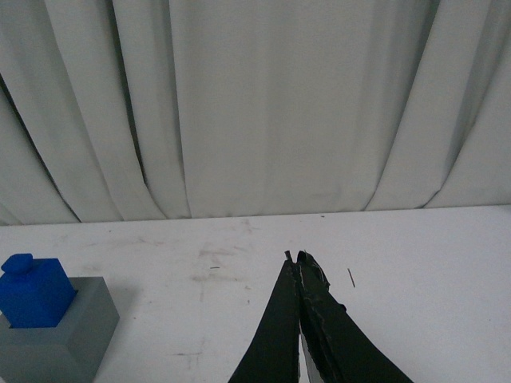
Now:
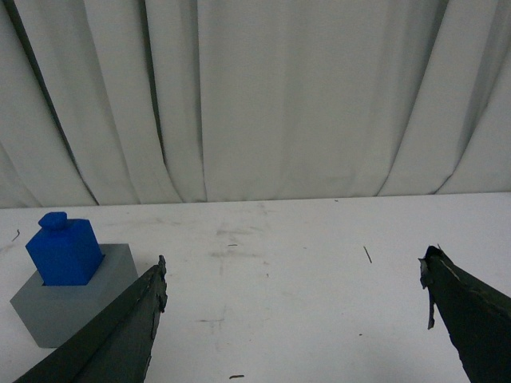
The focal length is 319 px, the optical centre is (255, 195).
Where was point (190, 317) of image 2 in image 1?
[167, 350]
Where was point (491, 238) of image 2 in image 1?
[477, 258]
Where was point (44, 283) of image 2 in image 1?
[11, 326]
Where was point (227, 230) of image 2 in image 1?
[210, 250]
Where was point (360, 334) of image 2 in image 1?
hidden
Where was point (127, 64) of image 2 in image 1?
[100, 85]
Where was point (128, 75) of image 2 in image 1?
[102, 96]
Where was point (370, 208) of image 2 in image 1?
[357, 225]
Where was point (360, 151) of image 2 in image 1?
[346, 168]
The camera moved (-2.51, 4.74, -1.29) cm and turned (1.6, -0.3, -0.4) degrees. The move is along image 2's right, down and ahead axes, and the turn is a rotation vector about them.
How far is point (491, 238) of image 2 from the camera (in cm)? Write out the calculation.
Match in image 1: (477, 258)
Lens distortion: small
Corrected for the turn = (477, 258) rotated by (-1.6, 0.3, 0.4) degrees = (480, 269)
Parallax in y = 269 - 238 = 31 px
Pixels from centre = 269 - 195 = 74 px
Depth = (focal length × move down - pixels from centre × move ahead) / parallax = (319 × 4.74 - 74 × (-1.29)) / 31 = (1512.06 - (-95.46)) / 31 = 1607.52 / 31 = 51.9 cm
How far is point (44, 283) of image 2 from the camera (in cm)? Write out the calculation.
Match in image 1: (11, 326)
Lens distortion: small
Corrected for the turn = (11, 326) rotated by (-1.6, 0.3, 0.4) degrees = (10, 334)
Parallax in y = 334 - 283 = 51 px
Pixels from centre = 334 - 195 = 139 px
Depth = (focal length × move down - pixels from centre × move ahead) / parallax = (319 × 4.74 - 139 × (-1.29)) / 51 = (1512.06 - (-179.31)) / 51 = 1691.37 / 51 = 33.2 cm
